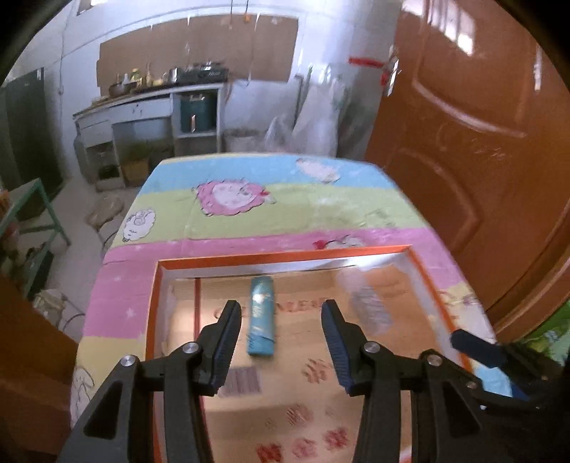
Question: Between the blue tube seen at [262, 317] and the spot at pixel [218, 137], how far is it?
Answer: Straight line: 151.0cm.

Question: Estimate the distance that separates the spot at pixel [340, 372] and the spot at pixel [247, 98].
Answer: I get 191.9cm.

Question: Give the depth of the blue tube seen at [262, 317] relative to the camera.
Answer: Roughly 18.6cm.

Question: Tell me how far into the scene the spot at pixel [317, 203] sits, measured from the camera.
Answer: That's 34.6cm.

Question: In terms of depth, which comes first from the camera: the spot at pixel [340, 372] or the spot at pixel [320, 132]?
Answer: The closer one is the spot at pixel [340, 372].

Question: Give me the depth of the spot at pixel [247, 98].
Answer: Estimated at 146.9cm.

